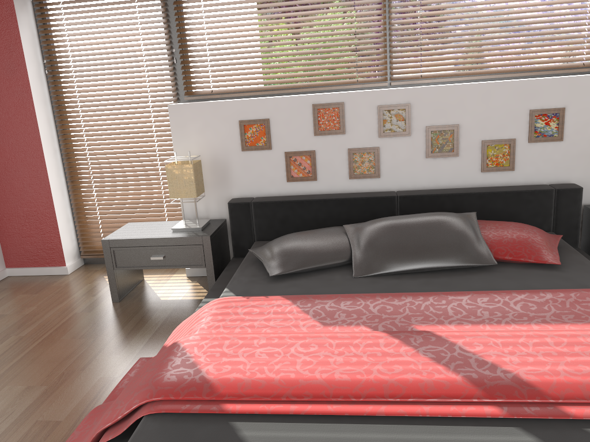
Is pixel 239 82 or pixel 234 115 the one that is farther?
pixel 239 82

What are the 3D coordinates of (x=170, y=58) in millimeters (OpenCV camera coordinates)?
(-864, -1123, 3539)

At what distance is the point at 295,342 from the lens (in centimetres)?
187

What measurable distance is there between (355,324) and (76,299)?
217 cm

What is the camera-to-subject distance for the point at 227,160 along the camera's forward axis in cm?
340

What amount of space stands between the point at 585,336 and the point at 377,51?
2.27m

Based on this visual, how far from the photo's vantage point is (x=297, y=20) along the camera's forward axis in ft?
11.1

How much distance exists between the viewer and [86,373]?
2.46 metres

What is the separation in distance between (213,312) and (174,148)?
156 cm

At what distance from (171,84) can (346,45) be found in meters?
1.24

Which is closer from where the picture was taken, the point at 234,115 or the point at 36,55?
the point at 234,115

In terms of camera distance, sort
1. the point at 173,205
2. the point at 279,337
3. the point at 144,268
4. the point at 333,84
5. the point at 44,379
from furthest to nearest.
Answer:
the point at 173,205, the point at 333,84, the point at 144,268, the point at 44,379, the point at 279,337

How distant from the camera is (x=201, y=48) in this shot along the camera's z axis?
3.56 meters

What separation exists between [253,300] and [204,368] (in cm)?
61

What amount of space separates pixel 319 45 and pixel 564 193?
1.79m

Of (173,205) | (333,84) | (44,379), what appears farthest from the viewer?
(173,205)

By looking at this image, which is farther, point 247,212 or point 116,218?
point 116,218

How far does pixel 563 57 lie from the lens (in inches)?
130

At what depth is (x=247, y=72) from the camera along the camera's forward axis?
3.52m

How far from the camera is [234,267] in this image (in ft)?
10.5

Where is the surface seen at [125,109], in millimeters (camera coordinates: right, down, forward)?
(-1215, -805, 3670)

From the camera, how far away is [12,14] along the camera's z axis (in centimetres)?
341

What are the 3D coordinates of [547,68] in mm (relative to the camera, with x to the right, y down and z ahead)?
(1618, -980, 3272)
